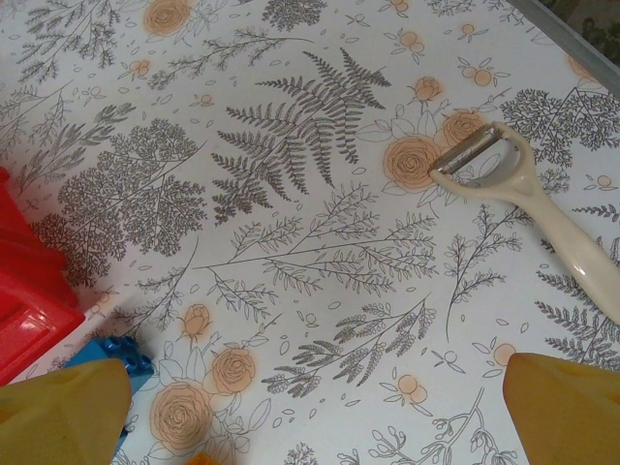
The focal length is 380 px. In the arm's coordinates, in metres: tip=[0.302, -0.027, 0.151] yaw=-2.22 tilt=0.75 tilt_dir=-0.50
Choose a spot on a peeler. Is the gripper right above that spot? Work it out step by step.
Peeler: pixel (504, 175)
Going straight down, the gripper lands at: (348, 361)
Gap right in the image ≈ 0.102 m
Gap up in the image ≈ 0.107 m
Image right, in the arm's axes = (cos(yaw), sin(yaw)) = (cos(-2.22), sin(-2.22)) = (-0.605, -0.797)
Image up, in the arm's axes = (-sin(yaw), cos(yaw)) = (0.797, -0.605)
Move = gap right · image right + gap up · image up = 0.102 · (-0.605, -0.797) + 0.107 · (0.797, -0.605) = (0.024, -0.146) m
Target = tip + move = (0.302, -0.027) + (0.024, -0.146) = (0.326, -0.173) m
Length of the move = √(0.024² + (-0.146)²) = 0.148 m
Lined up (within 0.02 m)? 0.148 ≥ 0.02, so no
